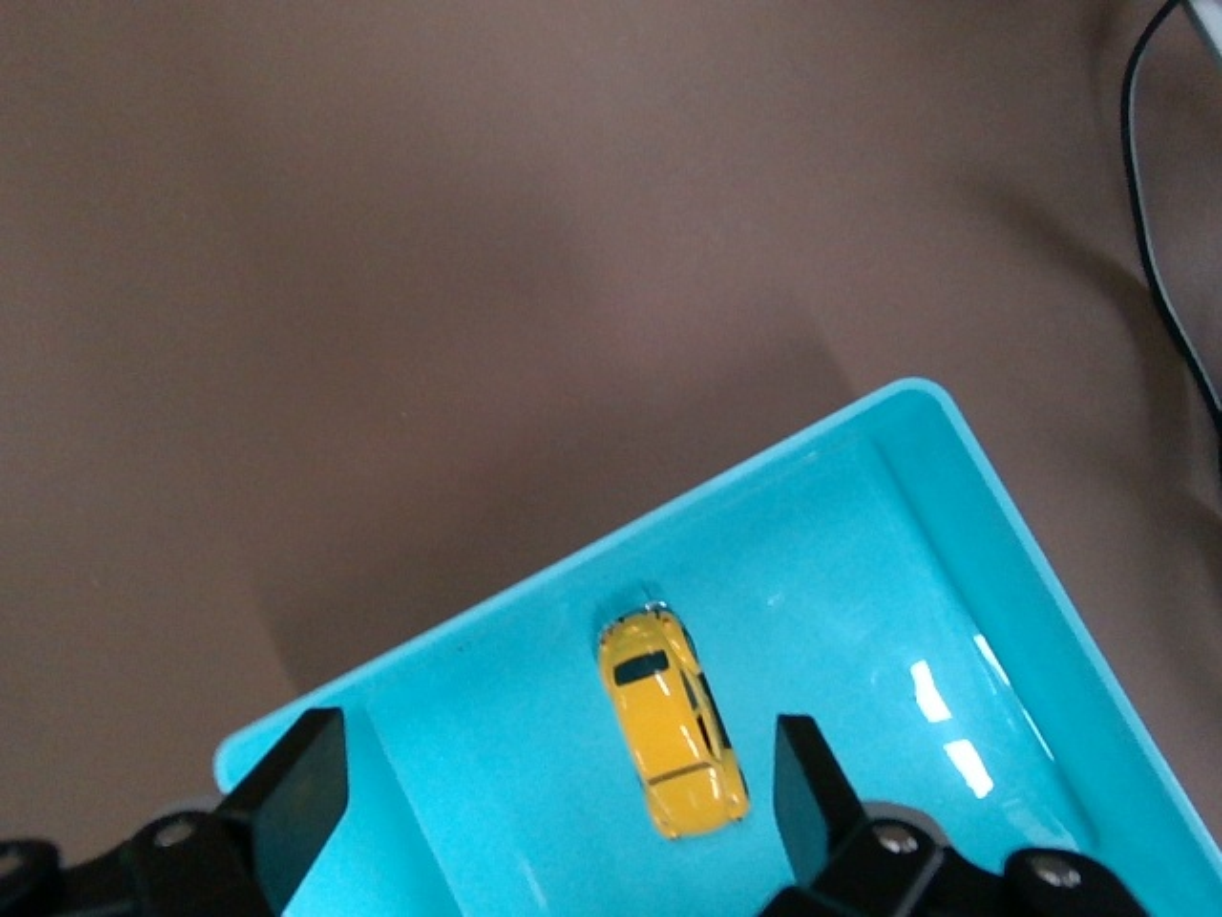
### how long is the car located at (674, 725) actually, not in the image
Answer in centimeters.
10.4

### How wide is the car located at (674, 725) from the gripper's point of view? Answer in centimeters.
4.4

### The bin located at (1032, 572) or the car located at (674, 725): which one is farther away from the camera?
car

